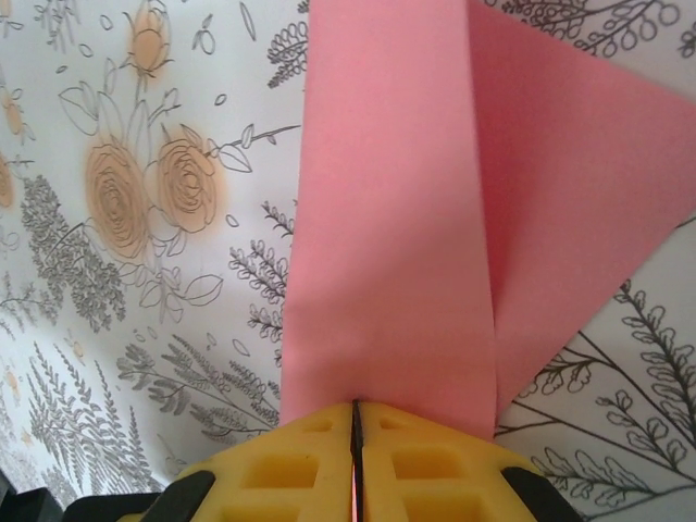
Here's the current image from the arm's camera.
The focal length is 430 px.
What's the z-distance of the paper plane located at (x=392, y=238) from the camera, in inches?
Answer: Looks like 3 inches.
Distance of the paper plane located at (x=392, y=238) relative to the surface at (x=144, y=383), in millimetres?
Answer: Looks like 131 millimetres.
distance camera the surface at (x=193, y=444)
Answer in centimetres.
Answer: Estimated at 15 centimetres.
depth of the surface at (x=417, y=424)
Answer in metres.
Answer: 0.08 metres from the camera.
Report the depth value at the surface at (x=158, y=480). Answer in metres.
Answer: Somewhere near 0.18 metres.
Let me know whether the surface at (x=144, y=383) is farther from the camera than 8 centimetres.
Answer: Yes
